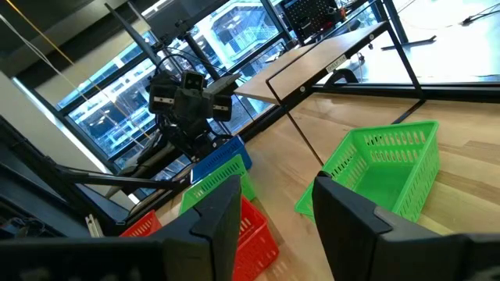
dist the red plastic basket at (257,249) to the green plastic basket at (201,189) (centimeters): 28
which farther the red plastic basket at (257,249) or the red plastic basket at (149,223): red plastic basket at (149,223)
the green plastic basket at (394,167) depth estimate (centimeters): 33
